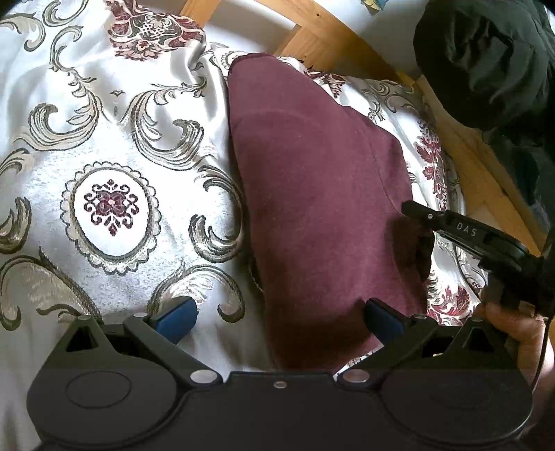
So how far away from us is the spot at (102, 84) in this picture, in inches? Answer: 6.3 in
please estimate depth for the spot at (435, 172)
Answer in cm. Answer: 41.0 cm
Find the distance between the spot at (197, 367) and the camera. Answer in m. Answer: 0.064 m
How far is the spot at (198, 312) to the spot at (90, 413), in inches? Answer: 4.2 in
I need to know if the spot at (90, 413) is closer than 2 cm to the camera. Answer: No
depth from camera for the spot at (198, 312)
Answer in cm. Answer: 14.2 cm
